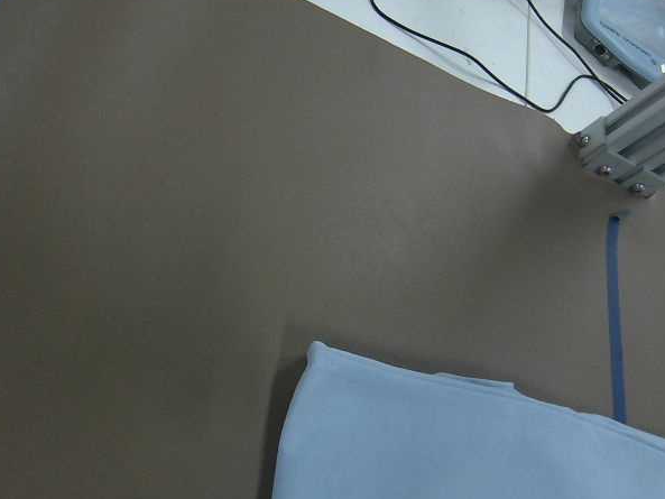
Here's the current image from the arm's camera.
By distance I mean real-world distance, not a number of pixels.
* **line length pixel x=53, y=394 to pixel x=477, y=251:** 23.2 centimetres.
* **estimated depth of pixel x=581, y=215:** 36.3 centimetres.
* **measured depth of pixel x=567, y=249:** 34.5 centimetres.
* **sensor-to-pixel x=53, y=394 distance:** 20.0 centimetres.
* **deeper of pixel x=477, y=251 and pixel x=126, y=148:** Pixel x=477, y=251.
